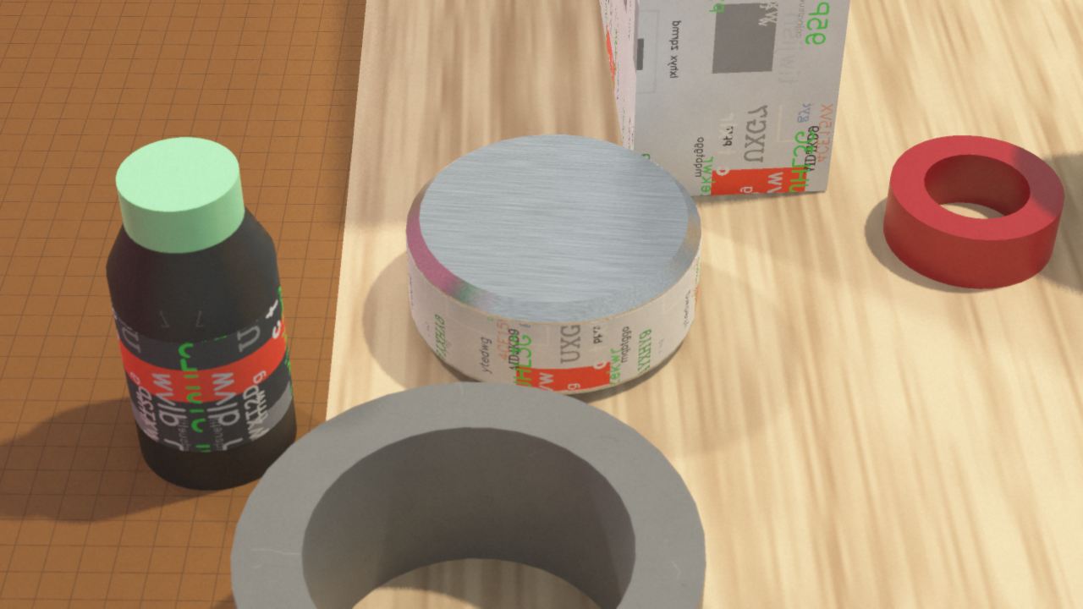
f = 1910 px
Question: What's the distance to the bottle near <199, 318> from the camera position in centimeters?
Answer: 47.3 centimeters

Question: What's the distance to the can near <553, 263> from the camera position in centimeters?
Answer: 53.0 centimeters

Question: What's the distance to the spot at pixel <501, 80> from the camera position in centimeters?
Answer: 65.8 centimeters

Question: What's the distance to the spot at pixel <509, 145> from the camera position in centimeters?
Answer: 57.1 centimeters

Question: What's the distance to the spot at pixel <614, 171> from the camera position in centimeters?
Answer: 56.2 centimeters

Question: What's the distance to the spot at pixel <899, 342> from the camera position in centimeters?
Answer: 55.7 centimeters

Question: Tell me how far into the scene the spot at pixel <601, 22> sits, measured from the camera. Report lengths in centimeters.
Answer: 68.6 centimeters

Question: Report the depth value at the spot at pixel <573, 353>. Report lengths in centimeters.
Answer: 52.5 centimeters

